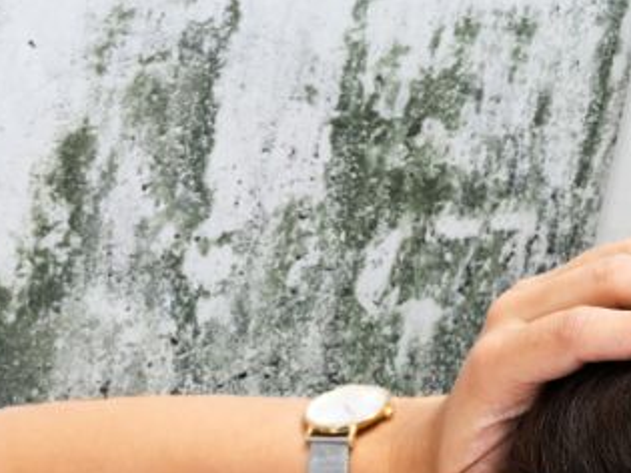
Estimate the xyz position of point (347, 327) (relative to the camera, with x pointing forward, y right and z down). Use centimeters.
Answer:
(189, 3, 10)

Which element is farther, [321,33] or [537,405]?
[321,33]

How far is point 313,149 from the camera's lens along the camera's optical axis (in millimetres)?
1750

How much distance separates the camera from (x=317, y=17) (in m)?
1.68

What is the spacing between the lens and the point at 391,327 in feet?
6.27

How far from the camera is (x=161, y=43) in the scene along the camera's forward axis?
163cm

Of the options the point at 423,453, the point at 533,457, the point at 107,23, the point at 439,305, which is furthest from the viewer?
the point at 439,305

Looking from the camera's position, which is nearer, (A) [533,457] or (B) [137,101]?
(A) [533,457]

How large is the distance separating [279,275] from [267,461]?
2.93 ft

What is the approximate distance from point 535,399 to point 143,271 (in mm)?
1008

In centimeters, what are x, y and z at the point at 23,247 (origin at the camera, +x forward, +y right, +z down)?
(169, -28, 1)

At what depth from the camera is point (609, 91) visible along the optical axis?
6.06 feet

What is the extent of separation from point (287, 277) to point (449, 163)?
199 millimetres

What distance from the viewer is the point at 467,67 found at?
5.78 ft

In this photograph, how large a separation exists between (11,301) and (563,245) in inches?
23.7

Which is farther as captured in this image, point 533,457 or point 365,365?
point 365,365

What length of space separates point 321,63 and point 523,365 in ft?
3.17

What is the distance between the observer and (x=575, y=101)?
6.03 feet

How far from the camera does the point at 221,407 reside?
37.9 inches

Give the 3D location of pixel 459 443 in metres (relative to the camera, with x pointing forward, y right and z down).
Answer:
(0.81, 0.06, 0.09)

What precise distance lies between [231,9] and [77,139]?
184 mm

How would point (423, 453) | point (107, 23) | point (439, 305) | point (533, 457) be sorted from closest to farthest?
point (533, 457)
point (423, 453)
point (107, 23)
point (439, 305)

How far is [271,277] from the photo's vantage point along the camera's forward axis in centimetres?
182
